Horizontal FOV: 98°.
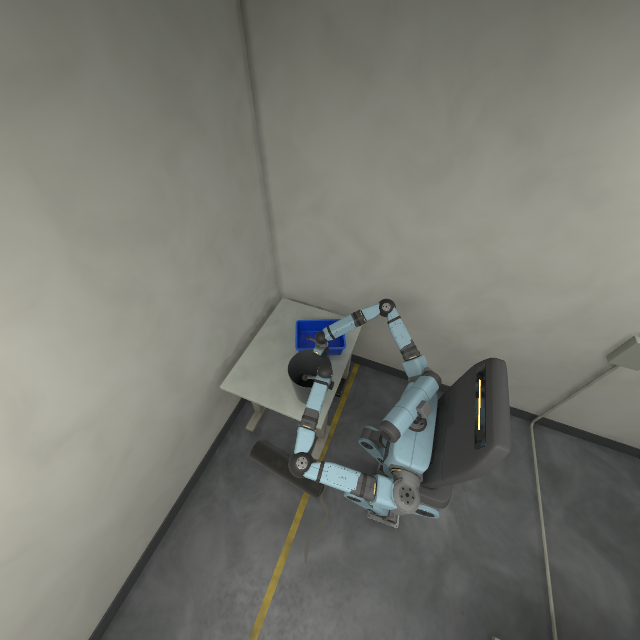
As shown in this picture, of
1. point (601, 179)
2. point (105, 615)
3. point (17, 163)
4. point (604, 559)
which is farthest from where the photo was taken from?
point (604, 559)

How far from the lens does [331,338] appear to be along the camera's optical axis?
1.57m

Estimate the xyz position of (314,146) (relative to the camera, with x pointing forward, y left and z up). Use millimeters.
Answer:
(1579, 31, 992)

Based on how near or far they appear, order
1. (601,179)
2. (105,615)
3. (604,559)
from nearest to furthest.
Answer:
(601,179) < (105,615) < (604,559)

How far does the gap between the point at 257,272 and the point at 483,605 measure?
2669mm

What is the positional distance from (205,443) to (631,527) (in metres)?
3.21

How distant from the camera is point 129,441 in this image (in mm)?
1406

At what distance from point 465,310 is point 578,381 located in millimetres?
1010

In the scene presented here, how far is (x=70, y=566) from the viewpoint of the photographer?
128.8 cm

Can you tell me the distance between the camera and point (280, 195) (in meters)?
1.88

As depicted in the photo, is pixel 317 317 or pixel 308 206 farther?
pixel 317 317

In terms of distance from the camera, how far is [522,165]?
1.29 meters

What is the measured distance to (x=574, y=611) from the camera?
1728mm

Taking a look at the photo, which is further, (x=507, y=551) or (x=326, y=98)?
(x=507, y=551)

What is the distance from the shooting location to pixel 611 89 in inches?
41.00

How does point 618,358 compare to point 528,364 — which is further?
point 528,364

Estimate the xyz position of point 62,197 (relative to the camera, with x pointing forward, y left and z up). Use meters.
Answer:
(0.859, 0.801, 0.381)

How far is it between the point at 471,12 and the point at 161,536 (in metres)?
3.26

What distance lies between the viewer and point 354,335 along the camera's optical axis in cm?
220.3

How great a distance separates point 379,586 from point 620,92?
9.155 feet

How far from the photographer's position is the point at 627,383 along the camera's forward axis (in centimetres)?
188.9

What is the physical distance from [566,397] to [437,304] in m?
1.28

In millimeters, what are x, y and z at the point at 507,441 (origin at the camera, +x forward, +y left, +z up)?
(811, -550, -357)
